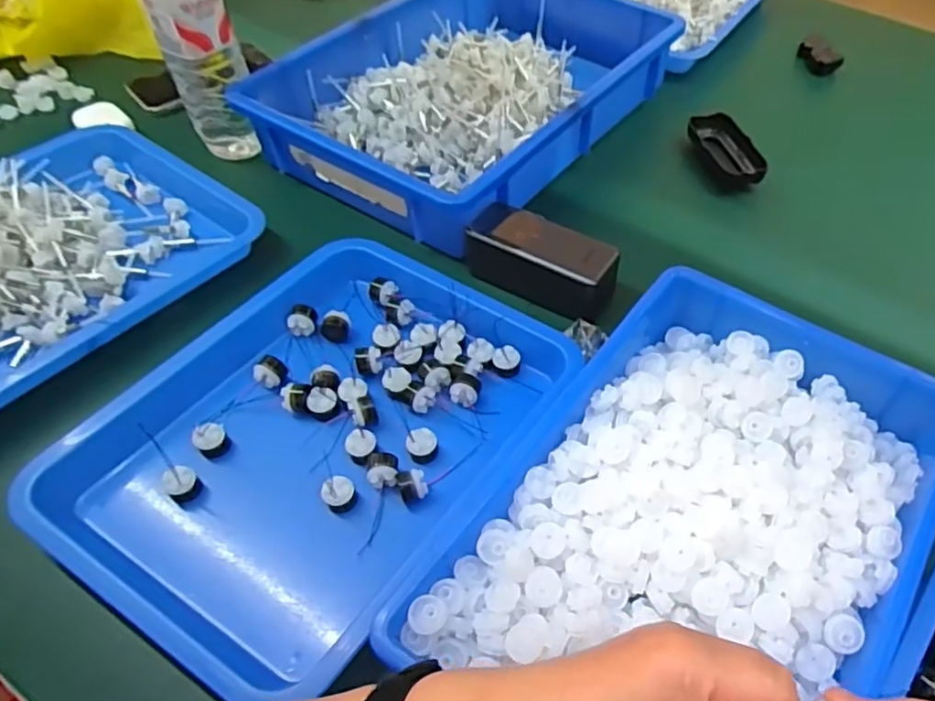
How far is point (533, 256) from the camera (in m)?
0.546
